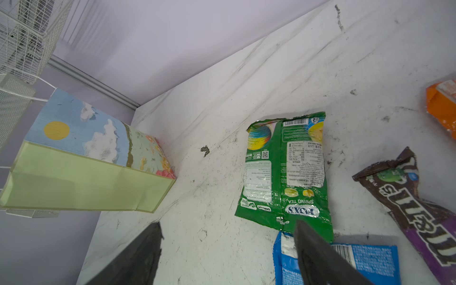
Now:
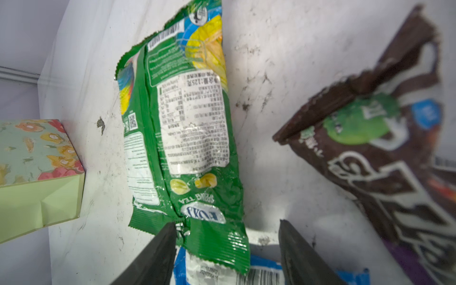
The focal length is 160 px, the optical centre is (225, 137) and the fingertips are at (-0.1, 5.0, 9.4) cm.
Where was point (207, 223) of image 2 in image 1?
[304, 216]
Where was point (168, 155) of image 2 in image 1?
[289, 175]
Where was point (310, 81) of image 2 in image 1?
[366, 159]
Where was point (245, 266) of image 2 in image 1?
[329, 241]
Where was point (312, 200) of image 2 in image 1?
[367, 213]
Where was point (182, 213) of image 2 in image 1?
[284, 210]
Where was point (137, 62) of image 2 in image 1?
[274, 128]
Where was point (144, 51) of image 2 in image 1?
[280, 125]
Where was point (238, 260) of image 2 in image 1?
[325, 238]
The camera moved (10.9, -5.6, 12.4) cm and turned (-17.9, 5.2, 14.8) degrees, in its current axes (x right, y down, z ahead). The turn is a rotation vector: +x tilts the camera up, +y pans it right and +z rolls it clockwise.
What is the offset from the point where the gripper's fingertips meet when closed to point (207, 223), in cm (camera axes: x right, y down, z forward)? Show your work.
Match in image 1: (304, 216)
Lens distortion: small
Corrected for the turn = (304, 216) rotated by (17.9, -5.2, -14.8) degrees = (291, 141)
Parallax in x = 291 − 207 = 84 px
Pixels from centre = 291 − 225 = 66 px
Depth = (focal length × move right − pixels from centre × move ahead) / parallax = (160 × 10.9 − 66 × 12.4) / 84 = (1744 − 818.4) / 84 = 925.6 / 84 = 11.0 cm
Right of the camera ≈ -1.2 cm
Down from the camera ≈ 5.5 cm
Offset = (right, down, depth) − fingertips = (-1.2, 5.5, 11.0) − (-0.1, 5.0, 9.4) = (-1.1, 0.5, 1.6) cm
Would closing now pinch that exact spot? maybe
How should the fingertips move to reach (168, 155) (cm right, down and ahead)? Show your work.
Match in image 1: (289, 175)
Lens distortion: small
Corrected for the turn = (289, 175) rotated by (17.9, -5.2, -14.8) degrees = (273, 109)
Parallax in x = 273 − 168 = 105 px
Pixels from centre = 273 − 225 = 48 px
Depth = (focal length × move right − pixels from centre × move ahead) / parallax = (160 × 10.9 − 48 × 12.4) / 105 = (1744 − 595.2) / 105 = 1148.8 / 105 = 10.9 cm
Right of the camera ≈ -3.8 cm
Down from the camera ≈ 1.1 cm
Offset = (right, down, depth) − fingertips = (-3.8, 1.1, 10.9) − (-0.1, 5.0, 9.4) = (-3.7, -3.9, 1.5) cm
Would closing now pinch that exact spot? no
